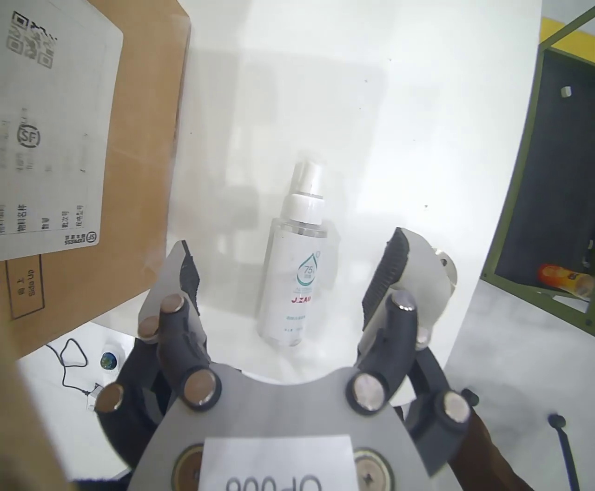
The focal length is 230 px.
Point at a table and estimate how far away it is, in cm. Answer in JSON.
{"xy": [326, 93], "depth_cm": 17.2}
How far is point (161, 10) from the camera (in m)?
0.144
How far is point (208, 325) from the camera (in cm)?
21.8
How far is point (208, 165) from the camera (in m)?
0.194
